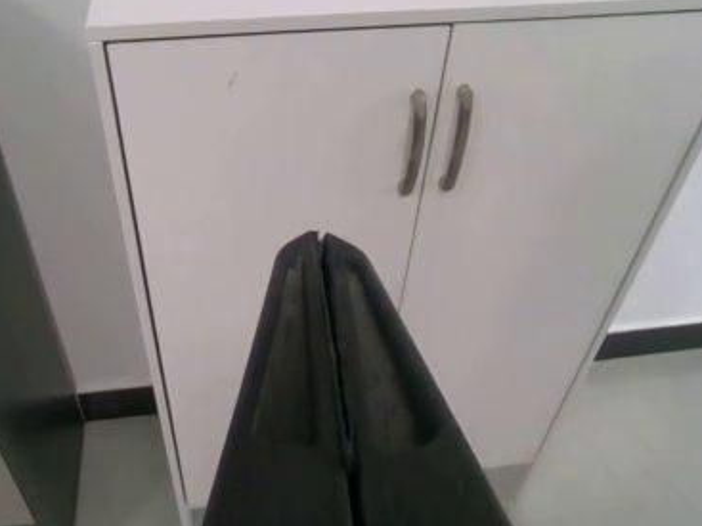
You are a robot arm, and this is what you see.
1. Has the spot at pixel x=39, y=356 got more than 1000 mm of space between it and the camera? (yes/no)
no
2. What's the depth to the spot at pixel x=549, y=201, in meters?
The spot at pixel x=549, y=201 sits 0.593 m from the camera.
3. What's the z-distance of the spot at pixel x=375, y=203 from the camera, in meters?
The depth of the spot at pixel x=375, y=203 is 0.540 m.
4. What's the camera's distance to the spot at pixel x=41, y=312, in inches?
The distance between the lens and the spot at pixel x=41, y=312 is 32.0 in.
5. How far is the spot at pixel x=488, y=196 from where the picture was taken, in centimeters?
From the viewpoint of this photo, the spot at pixel x=488, y=196 is 56.8 cm away.
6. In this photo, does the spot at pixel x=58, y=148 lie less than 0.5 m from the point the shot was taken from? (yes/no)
no
